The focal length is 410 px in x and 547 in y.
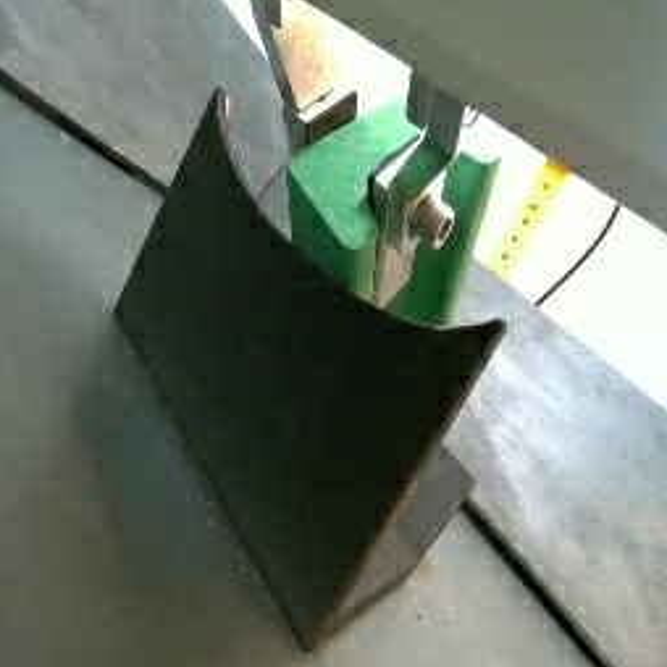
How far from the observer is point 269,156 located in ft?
1.701

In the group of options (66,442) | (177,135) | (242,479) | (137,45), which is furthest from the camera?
(177,135)

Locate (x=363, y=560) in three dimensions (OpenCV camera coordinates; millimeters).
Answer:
(7, 40, 97)

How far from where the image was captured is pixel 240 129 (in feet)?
1.547

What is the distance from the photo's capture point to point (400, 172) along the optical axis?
0.107 m

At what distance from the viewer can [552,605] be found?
0.871ft

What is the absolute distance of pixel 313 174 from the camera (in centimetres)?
11.6

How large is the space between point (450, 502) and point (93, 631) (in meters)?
0.142

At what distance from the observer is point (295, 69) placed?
0.116 metres

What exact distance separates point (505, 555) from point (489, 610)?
0.099 metres

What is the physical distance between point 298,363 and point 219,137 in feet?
0.233

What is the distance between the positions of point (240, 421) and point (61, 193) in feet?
0.519

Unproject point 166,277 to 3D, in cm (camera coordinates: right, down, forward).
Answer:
(-5.9, -1.5, 14.5)

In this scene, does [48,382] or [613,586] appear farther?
[613,586]

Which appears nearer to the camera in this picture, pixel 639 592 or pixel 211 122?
pixel 211 122

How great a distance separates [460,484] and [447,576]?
0.123 ft

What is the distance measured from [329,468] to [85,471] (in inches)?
2.21

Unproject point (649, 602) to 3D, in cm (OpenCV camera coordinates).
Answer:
(20.5, 13.1, 26.7)

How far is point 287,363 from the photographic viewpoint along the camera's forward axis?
0.114 metres

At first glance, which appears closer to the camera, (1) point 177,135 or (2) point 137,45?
(2) point 137,45

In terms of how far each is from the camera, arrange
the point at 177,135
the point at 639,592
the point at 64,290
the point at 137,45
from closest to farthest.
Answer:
the point at 64,290 < the point at 639,592 < the point at 137,45 < the point at 177,135

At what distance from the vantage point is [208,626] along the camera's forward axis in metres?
0.083

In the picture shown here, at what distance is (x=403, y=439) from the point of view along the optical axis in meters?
0.096
